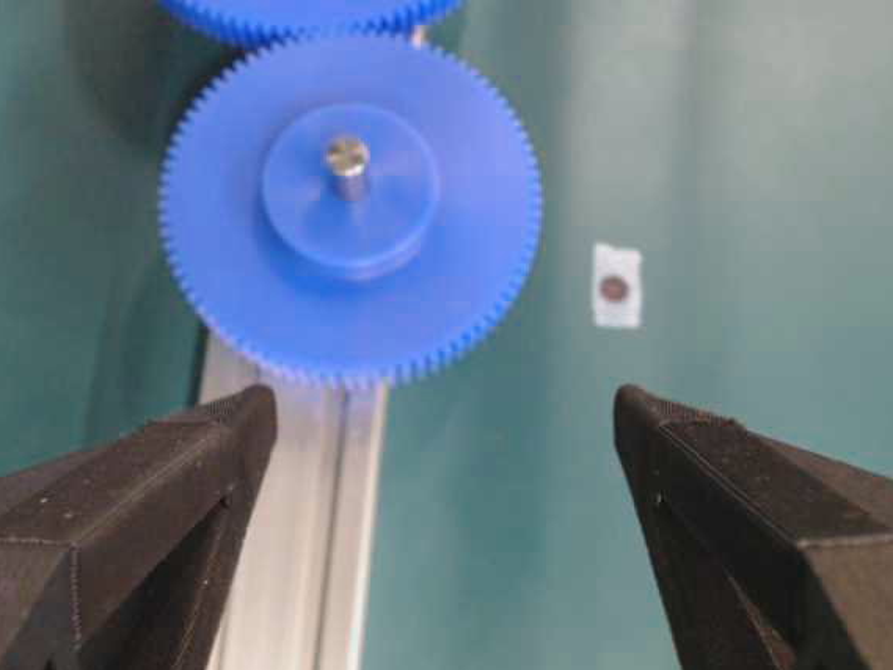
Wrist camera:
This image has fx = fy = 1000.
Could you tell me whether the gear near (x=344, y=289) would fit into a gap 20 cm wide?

Yes.

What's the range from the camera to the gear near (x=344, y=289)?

It's roughly 0.310 m from the lens.

